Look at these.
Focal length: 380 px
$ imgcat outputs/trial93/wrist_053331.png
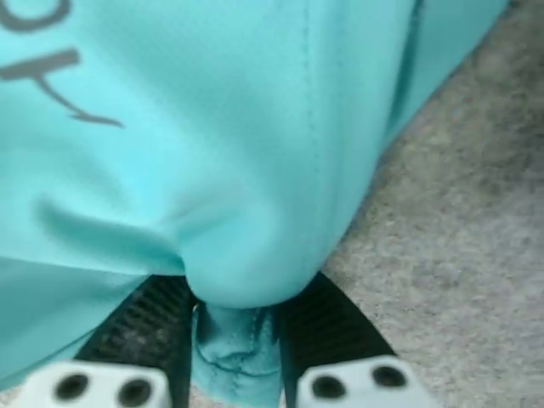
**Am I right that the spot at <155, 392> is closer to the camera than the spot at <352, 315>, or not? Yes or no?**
Yes

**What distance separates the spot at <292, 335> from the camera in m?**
0.092 m

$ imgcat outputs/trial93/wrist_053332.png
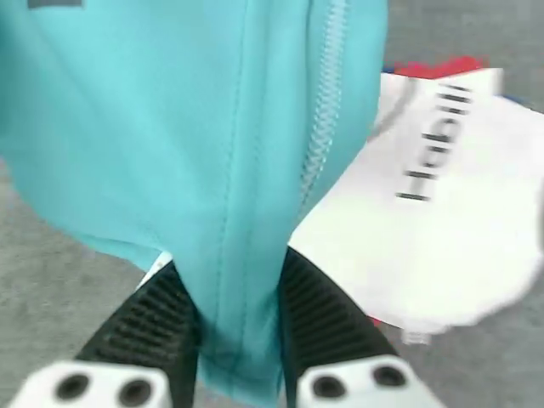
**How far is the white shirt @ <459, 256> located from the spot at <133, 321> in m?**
0.217 m

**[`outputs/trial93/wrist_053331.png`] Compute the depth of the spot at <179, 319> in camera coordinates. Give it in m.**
0.095 m

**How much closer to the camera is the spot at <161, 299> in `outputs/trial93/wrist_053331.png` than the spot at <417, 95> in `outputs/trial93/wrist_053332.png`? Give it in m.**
0.135 m

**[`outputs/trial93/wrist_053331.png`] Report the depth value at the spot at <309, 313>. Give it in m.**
0.098 m

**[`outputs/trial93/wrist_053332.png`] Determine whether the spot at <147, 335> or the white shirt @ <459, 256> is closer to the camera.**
The spot at <147, 335>

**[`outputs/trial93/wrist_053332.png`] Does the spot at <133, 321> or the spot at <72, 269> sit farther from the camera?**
The spot at <72, 269>

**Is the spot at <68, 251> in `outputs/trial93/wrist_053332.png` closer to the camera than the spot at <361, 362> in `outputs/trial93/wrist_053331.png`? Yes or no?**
No

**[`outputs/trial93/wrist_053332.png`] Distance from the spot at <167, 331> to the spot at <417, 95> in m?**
0.207 m

